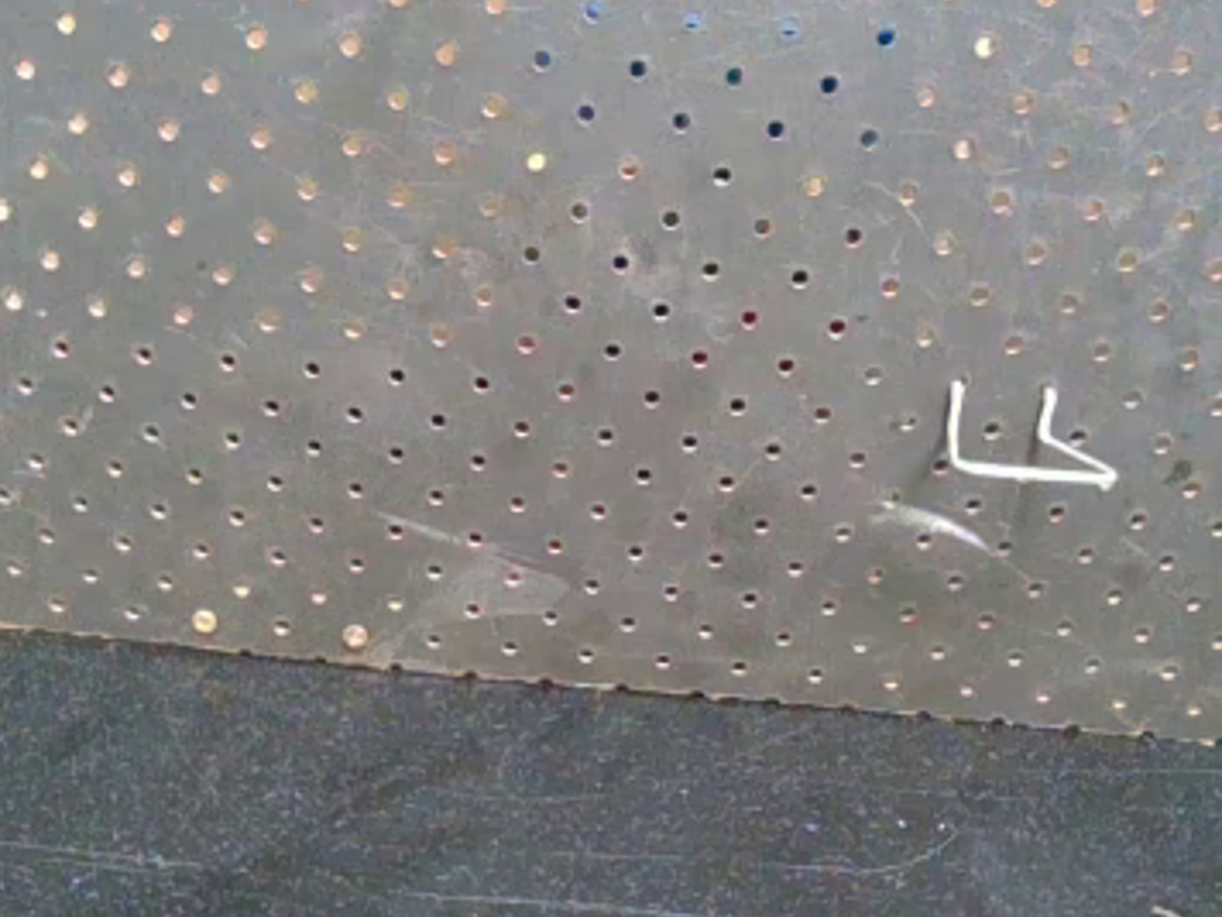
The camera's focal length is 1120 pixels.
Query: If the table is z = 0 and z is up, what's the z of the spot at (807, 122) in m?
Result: Its height is 0.183m.
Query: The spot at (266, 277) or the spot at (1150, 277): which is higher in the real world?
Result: It's the spot at (1150, 277).
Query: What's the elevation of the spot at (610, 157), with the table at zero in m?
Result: It's 0.170m up.
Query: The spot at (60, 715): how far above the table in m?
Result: Its height is 0.000m.
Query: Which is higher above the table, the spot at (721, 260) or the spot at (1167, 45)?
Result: It's the spot at (1167, 45).
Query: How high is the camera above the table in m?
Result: It's 0.228m up.
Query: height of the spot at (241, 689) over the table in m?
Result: It's 0.000m up.
